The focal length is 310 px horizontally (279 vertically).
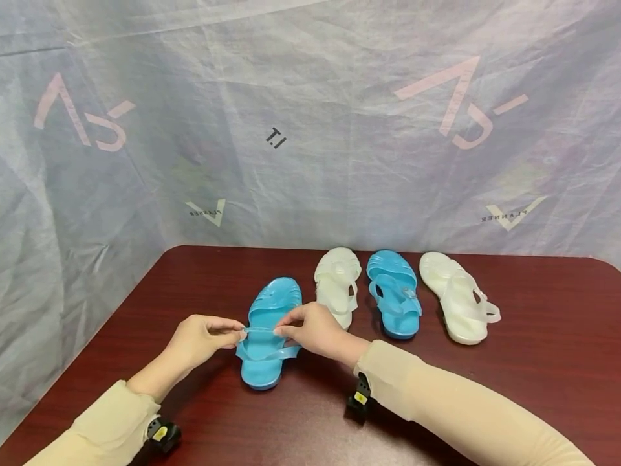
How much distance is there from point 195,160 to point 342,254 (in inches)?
14.28

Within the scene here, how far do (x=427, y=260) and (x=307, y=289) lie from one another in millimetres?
264

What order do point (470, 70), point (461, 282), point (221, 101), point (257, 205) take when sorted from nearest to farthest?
point (470, 70) < point (221, 101) < point (461, 282) < point (257, 205)

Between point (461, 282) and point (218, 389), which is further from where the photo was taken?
point (461, 282)

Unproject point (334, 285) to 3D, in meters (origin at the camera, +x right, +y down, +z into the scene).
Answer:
(0.045, 0.110, 0.575)

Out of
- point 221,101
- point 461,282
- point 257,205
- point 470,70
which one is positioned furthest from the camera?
point 257,205

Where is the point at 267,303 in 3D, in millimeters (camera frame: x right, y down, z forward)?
(-78, 143, 559)

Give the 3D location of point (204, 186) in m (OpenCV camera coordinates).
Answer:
(-0.216, -0.105, 0.628)

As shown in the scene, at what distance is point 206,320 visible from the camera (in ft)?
1.463

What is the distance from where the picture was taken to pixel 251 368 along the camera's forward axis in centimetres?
45.5

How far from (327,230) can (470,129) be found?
334mm

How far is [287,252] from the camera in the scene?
0.759 m

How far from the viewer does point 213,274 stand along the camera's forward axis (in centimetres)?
69.3

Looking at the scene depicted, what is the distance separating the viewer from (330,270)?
0.616 meters

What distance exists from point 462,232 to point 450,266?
98 millimetres

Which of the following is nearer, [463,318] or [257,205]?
[463,318]

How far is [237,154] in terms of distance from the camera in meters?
0.546

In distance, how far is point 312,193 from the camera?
23.02 inches

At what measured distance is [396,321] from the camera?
0.512 meters

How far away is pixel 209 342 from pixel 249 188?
31.9 cm

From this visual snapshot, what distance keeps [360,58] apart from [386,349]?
0.423m

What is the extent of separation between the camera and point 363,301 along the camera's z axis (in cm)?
58.3
